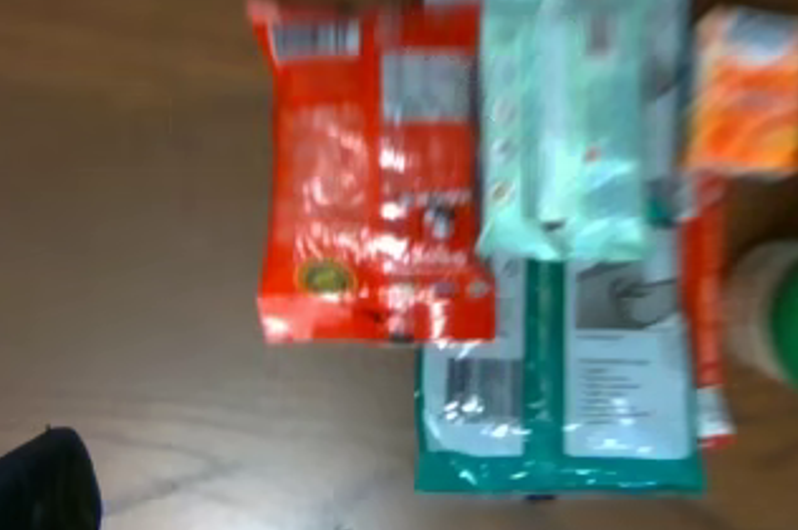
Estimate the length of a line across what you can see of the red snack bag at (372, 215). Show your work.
True size ~ 15.7 cm
Edge pixels: (366, 12), (377, 340)
Size in pixels = sqrt((377 - 366)**2 + (340 - 12)**2) = 328 px
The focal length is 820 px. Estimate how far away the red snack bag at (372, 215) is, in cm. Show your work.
Distance from the camera = focal length * true size / size in pixels = 820 * 15.7 / 328 = 39.2 cm
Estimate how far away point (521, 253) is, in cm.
39.2
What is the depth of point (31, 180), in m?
0.409
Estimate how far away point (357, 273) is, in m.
0.384
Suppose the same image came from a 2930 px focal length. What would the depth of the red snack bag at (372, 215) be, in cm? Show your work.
Distance from the camera = focal length * true size / size in pixels = 2930 * 15.7 / 328 = 140.2 cm
